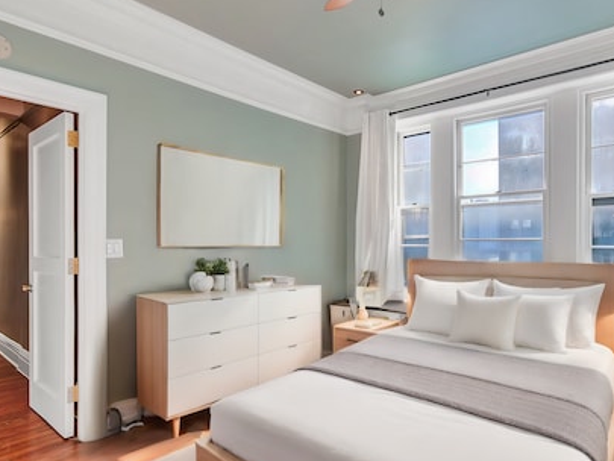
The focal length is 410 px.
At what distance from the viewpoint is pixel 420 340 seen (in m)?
2.70

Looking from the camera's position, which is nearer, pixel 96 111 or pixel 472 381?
pixel 472 381

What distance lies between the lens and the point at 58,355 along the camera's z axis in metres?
2.86

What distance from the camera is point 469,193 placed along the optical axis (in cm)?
367

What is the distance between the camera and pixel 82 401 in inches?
108

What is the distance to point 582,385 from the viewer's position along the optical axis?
1863 millimetres

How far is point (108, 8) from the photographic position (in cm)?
273

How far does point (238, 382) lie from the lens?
3088 millimetres

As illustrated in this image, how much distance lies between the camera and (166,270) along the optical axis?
3156 mm

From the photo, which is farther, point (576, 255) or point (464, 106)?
point (464, 106)

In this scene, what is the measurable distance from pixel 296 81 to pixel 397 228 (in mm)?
1719

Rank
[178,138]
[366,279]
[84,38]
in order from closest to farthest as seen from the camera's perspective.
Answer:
[84,38] < [178,138] < [366,279]

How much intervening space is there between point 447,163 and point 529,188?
0.79m

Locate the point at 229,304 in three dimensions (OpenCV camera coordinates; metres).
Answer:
(-0.55, 0.54, 3.03)

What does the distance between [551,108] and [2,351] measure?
5.97m

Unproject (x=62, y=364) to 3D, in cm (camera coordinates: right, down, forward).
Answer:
(-157, 88, 279)

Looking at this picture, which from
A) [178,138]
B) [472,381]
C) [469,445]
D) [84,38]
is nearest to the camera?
[469,445]

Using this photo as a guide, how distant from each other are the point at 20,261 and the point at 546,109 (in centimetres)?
511

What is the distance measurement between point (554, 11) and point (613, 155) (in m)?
1.15

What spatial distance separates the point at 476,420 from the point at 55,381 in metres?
2.73

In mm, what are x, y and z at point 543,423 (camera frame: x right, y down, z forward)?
(927, 756, 1480)

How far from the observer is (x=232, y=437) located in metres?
1.83

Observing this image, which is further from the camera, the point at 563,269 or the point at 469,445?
the point at 563,269
